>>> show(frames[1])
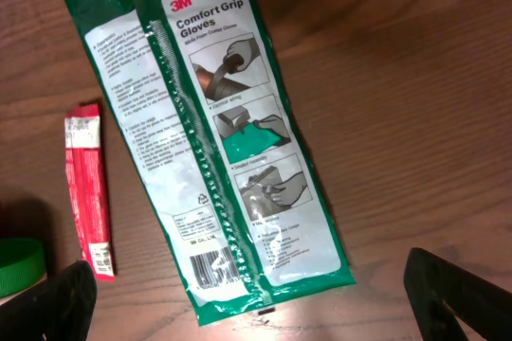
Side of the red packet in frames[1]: left.
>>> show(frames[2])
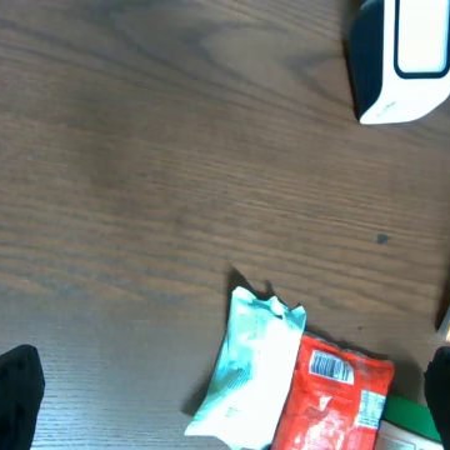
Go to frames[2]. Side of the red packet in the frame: right.
